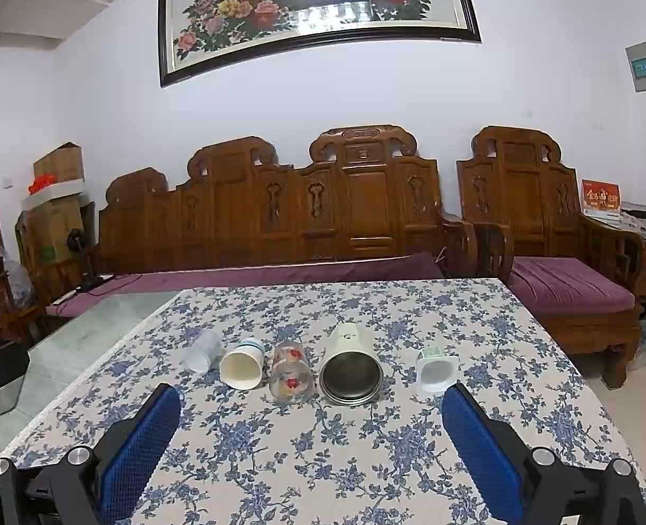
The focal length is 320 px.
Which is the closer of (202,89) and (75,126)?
(202,89)

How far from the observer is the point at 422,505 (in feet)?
0.849

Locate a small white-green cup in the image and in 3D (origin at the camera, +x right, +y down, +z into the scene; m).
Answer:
[436, 368], at (0.166, 0.150, 0.432)

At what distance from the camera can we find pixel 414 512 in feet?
0.828

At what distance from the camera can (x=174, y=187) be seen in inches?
69.44

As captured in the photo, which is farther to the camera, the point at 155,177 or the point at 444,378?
the point at 155,177

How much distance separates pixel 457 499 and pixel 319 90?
5.584 ft

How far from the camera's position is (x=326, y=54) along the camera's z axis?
1452 millimetres

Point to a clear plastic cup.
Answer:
(202, 349)

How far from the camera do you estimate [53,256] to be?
153.6cm

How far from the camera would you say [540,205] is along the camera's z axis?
136.1 cm

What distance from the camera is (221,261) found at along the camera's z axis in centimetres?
169.5

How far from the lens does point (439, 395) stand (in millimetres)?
432

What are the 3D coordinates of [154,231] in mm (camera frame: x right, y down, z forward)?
(-1014, -209, 1775)

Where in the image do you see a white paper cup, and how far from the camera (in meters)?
[242, 364], 0.490 meters

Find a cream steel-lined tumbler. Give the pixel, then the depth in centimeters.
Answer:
(351, 365), 45.4 centimeters

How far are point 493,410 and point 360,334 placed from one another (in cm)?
23.8

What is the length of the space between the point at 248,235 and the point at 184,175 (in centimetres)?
56.8

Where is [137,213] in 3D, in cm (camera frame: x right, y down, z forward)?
(-115.6, -33.6, 179.2)

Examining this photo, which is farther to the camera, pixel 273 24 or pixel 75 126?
pixel 75 126

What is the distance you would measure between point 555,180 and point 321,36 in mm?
1409
